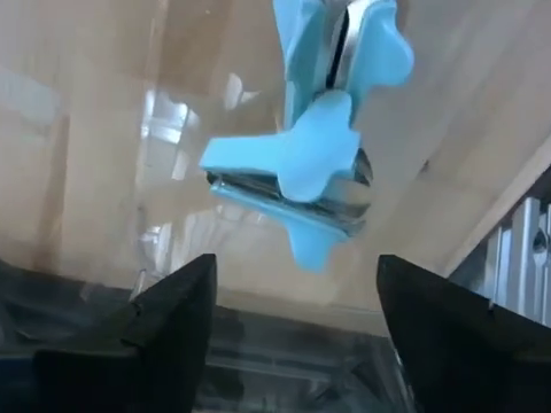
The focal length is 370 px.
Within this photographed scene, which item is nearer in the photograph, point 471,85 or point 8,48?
point 8,48

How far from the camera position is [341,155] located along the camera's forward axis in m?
0.09

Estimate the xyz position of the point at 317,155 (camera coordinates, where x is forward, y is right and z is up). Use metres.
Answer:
(0.094, 0.010, 0.013)

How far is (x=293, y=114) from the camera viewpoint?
0.10 metres

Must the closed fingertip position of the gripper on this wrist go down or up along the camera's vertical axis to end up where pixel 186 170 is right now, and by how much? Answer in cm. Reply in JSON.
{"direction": "up", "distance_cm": 3.4}

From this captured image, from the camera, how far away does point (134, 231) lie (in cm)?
15.7

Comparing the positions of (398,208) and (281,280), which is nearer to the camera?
(398,208)

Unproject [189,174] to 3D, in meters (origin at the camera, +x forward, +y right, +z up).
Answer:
(0.143, -0.033, 0.012)

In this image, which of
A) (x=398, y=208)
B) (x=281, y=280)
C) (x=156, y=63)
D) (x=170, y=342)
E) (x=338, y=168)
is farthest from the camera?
(x=281, y=280)

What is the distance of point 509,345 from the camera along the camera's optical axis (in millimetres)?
59

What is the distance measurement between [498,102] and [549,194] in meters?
0.06

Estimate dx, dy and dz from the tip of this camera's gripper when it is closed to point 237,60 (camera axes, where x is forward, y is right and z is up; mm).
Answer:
(9, -18, 67)

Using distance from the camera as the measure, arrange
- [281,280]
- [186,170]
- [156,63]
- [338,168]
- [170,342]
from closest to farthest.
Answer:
[170,342] → [338,168] → [156,63] → [186,170] → [281,280]

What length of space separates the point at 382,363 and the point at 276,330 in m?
0.06

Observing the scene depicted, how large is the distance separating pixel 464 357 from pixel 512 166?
0.11 metres

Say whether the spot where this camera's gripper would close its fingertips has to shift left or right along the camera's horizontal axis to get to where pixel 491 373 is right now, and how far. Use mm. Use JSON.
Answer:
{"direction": "right", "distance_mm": 29}

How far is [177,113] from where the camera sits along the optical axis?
5.01 inches

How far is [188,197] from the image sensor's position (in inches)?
5.86

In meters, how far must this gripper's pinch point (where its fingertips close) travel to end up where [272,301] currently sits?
0.09

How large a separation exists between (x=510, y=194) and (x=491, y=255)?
30mm

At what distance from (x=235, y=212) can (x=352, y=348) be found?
0.350 feet

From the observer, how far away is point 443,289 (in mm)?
80

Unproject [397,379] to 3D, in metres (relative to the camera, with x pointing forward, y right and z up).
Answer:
(0.188, 0.062, -0.087)

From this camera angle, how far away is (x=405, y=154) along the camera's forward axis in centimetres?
14.5

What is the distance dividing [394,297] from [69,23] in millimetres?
120

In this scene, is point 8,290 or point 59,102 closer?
point 59,102

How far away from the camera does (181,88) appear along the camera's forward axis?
12.3 centimetres
